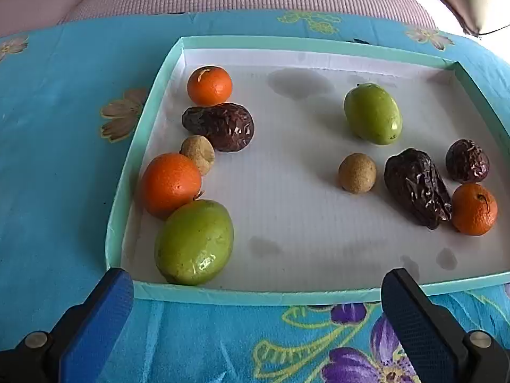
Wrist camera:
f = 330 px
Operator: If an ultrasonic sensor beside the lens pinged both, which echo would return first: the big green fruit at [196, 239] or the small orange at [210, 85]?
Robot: The big green fruit
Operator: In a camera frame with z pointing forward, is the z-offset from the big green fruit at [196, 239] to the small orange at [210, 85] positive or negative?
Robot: Positive
